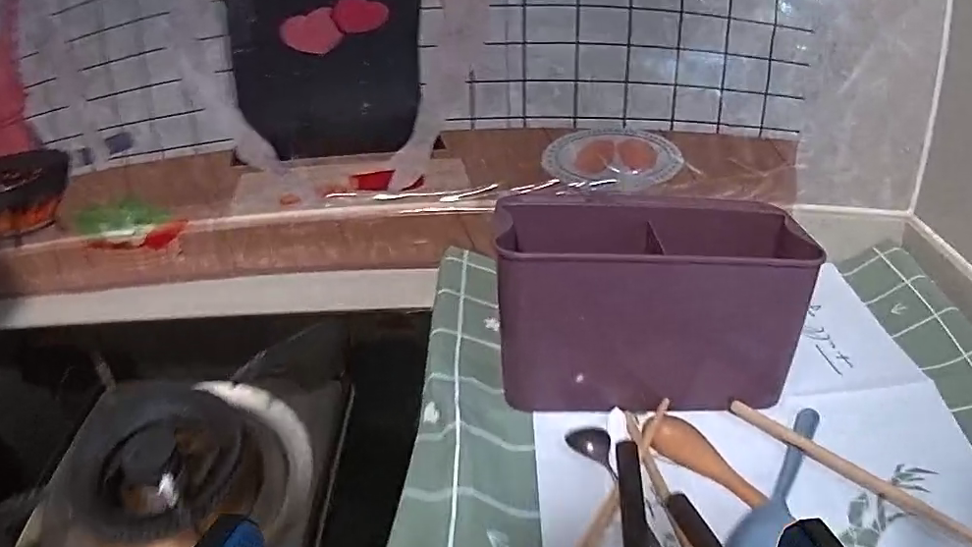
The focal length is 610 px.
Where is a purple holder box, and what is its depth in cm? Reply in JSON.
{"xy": [633, 301], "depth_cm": 32.0}
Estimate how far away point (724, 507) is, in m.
0.302
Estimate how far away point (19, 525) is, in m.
0.256
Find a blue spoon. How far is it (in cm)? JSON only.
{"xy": [753, 541], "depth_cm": 26.6}
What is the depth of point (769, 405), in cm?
36.3
